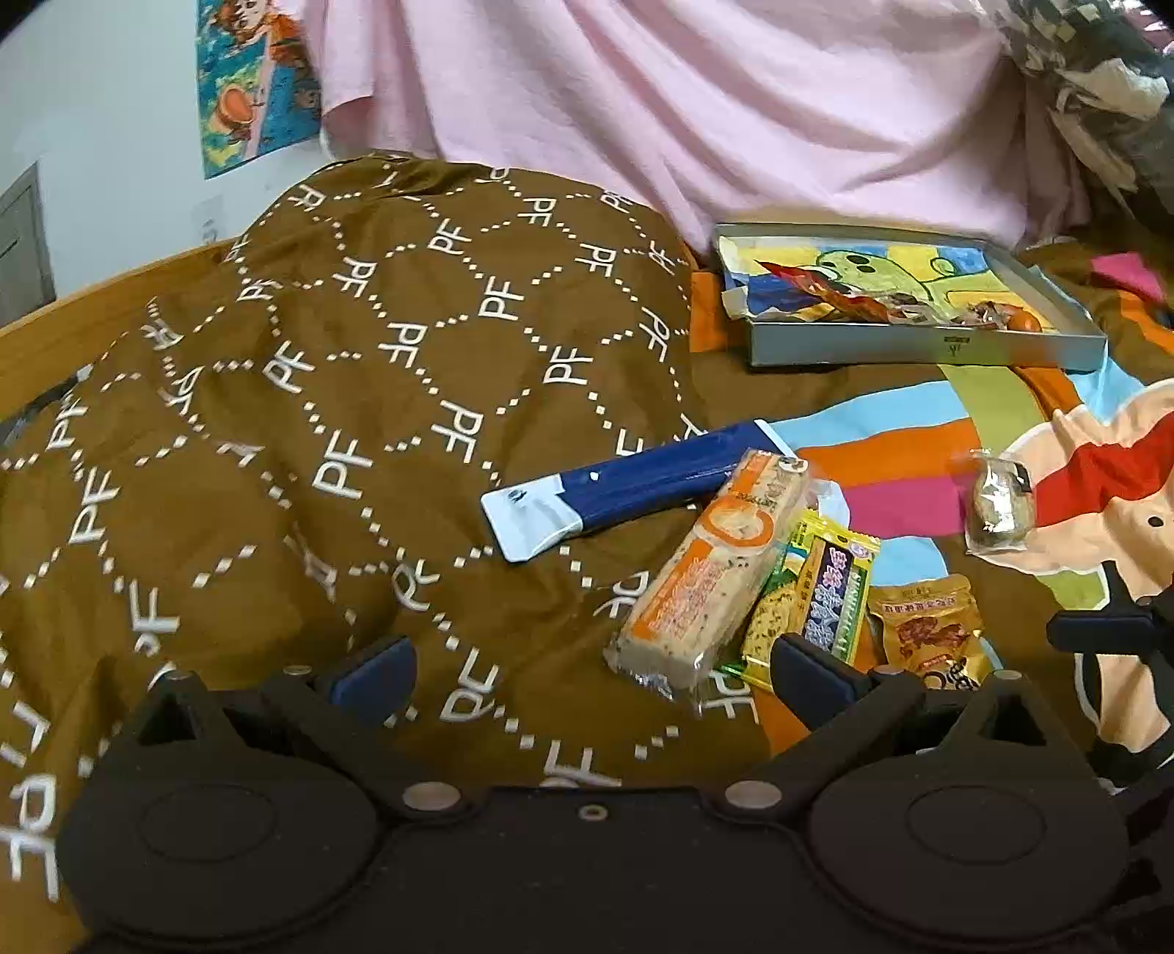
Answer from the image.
**Question:** How wide should I open the fingers to get around the orange cracker bar? (in mm)
**Answer:** 40 mm

**Question:** Report the depth value at the gold pouch. (in mm)
**Answer:** 226 mm

**Question:** Identify the one closer to the camera: the brown patterned blanket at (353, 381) or the orange cracker bar.
**Answer:** the orange cracker bar

**Question:** Which of these two is further from the camera: the yellow packet, the grey tray?
**Answer:** the grey tray

**Question:** Kindly provide the distance between the orange cracker bar at (709, 569) and the gold pouch at (927, 634). (in mm)
**Answer:** 123 mm

